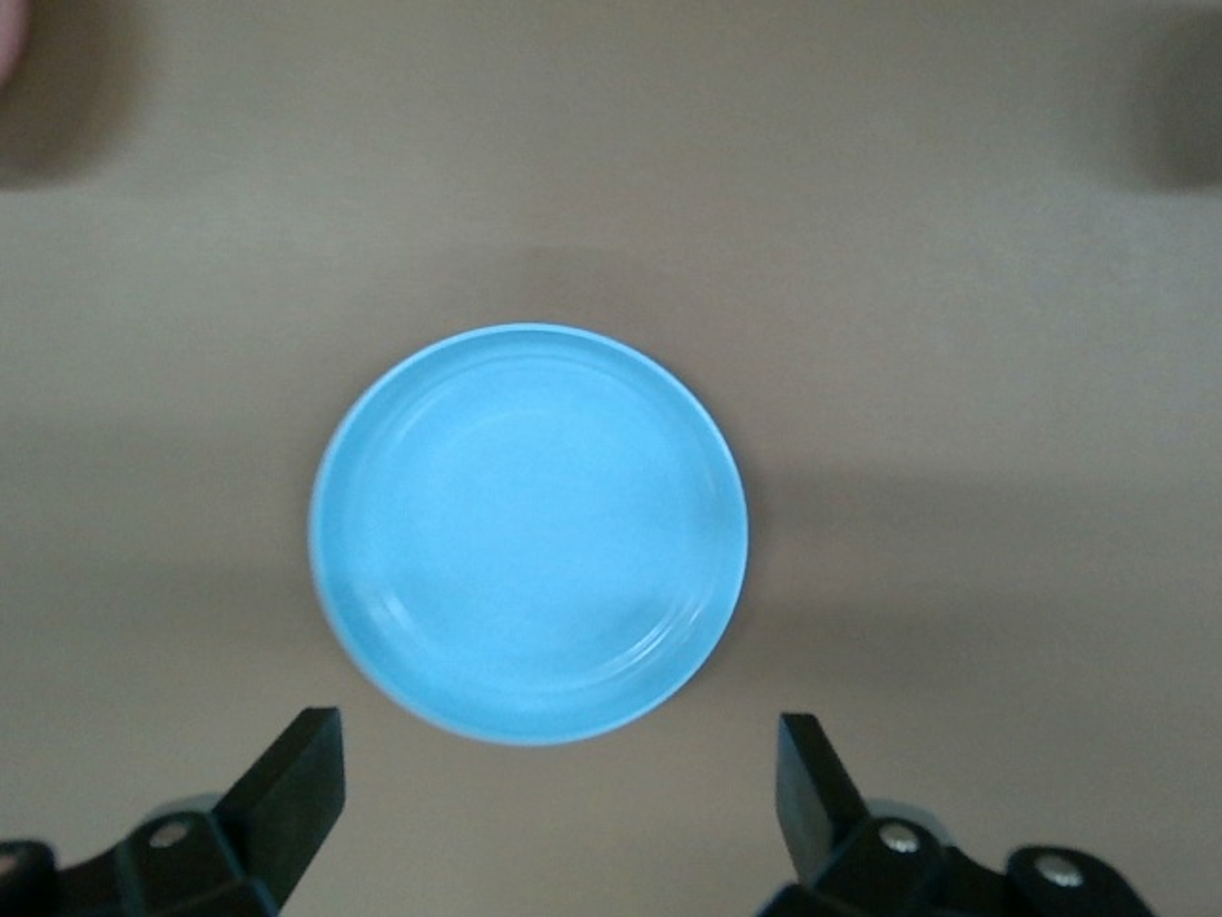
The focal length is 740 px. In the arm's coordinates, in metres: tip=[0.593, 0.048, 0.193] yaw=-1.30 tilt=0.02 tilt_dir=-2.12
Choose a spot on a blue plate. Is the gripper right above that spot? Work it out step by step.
Blue plate: at (529, 533)
Going straight down, the gripper lands at: (583, 532)
Offset right in the picture ≈ -0.026 m
Offset up in the picture ≈ 0.000 m
Picture right, in the arm's axes = (cos(yaw), sin(yaw)) = (cos(-1.30), sin(-1.30)) = (0.267, -0.964)
Picture up, in the arm's axes = (-sin(yaw), cos(yaw)) = (0.964, 0.267)
Move = offset right × picture right + offset up × picture up = -0.026 × (0.267, -0.964) + 0.000 × (0.964, 0.267) = (-0.007, 0.025) m
Target = tip + move = (0.593, 0.048) + (-0.007, 0.025) = (0.586, 0.073) m
Distance to move = √((-0.007)² + 0.025²) = 0.026 m
Lined up (within 0.02 m)? 0.026 ≥ 0.02, so no
